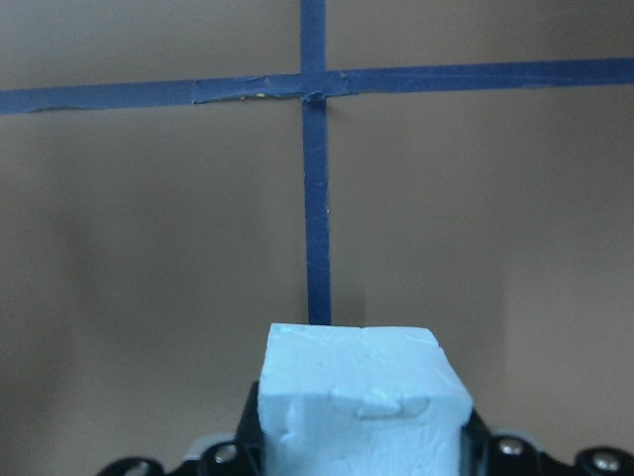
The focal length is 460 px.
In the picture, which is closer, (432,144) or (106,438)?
(432,144)

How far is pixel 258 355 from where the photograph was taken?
0.673 feet

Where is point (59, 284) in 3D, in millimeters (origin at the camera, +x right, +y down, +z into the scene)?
(-116, 21, 207)

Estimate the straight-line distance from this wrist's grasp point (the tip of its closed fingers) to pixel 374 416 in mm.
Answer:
22

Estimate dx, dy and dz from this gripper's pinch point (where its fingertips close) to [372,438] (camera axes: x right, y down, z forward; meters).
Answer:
(0.005, 0.003, -0.020)

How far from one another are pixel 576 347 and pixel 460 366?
0.161 feet

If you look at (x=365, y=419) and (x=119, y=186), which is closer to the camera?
(x=365, y=419)

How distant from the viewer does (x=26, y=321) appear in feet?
0.690

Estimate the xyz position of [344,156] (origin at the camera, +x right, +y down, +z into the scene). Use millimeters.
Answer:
(10, -34, 190)

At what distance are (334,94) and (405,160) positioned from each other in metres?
0.039

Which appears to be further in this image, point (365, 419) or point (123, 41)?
point (123, 41)

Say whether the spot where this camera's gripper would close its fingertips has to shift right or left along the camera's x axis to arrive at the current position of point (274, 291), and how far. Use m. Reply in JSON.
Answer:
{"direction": "left", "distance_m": 0.031}

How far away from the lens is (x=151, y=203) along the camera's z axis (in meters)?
0.199

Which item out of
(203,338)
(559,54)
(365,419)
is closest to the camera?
(365,419)

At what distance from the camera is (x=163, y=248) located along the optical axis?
0.201 m

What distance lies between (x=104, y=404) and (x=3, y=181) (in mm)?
110

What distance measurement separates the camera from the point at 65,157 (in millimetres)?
198

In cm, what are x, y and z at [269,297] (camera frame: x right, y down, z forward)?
(-2.1, 2.6, 20.1)

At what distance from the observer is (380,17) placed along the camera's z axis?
182 mm

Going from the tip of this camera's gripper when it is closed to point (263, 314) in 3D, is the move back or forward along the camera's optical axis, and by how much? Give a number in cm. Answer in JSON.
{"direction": "forward", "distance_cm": 4.2}

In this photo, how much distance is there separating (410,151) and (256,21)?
3.20 inches

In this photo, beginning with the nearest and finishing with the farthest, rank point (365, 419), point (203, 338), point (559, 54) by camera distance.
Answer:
1. point (365, 419)
2. point (559, 54)
3. point (203, 338)

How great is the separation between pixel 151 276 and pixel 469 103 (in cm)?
15.3

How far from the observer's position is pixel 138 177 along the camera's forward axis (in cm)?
19.7

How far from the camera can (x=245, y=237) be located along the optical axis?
198 millimetres

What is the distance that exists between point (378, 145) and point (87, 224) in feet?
0.429

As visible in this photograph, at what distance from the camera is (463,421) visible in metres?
0.127
